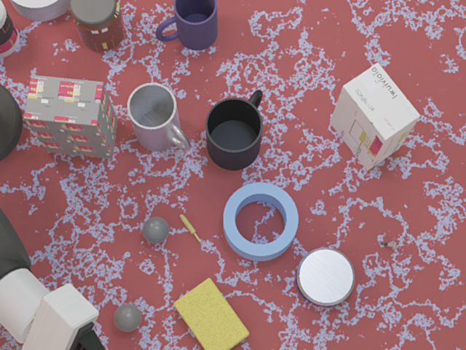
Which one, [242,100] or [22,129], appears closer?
[242,100]

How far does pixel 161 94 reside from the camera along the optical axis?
4.197ft

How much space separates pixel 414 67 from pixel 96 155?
52.0cm

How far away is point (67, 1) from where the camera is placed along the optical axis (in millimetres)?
1376

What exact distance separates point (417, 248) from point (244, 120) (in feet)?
1.071

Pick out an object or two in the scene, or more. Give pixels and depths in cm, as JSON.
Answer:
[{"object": "plug", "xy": [189, 227], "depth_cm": 129.9}, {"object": "mug", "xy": [192, 31], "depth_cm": 131.0}]

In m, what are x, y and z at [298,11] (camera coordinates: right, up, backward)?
(0.105, 0.264, -1.398)

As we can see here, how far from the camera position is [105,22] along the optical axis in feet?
4.225

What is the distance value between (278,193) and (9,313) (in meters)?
0.416

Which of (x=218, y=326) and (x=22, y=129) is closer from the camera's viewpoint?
(x=218, y=326)

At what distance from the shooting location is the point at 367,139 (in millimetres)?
1240

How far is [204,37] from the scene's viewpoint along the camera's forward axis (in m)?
1.337

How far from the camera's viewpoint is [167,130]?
1.258 m

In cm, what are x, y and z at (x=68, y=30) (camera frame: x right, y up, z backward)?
(-26.4, 23.1, -138.8)

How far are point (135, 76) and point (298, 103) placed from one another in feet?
0.852

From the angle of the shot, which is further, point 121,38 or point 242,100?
point 121,38

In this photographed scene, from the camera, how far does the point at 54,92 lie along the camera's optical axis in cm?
118.5

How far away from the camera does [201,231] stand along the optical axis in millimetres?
1305
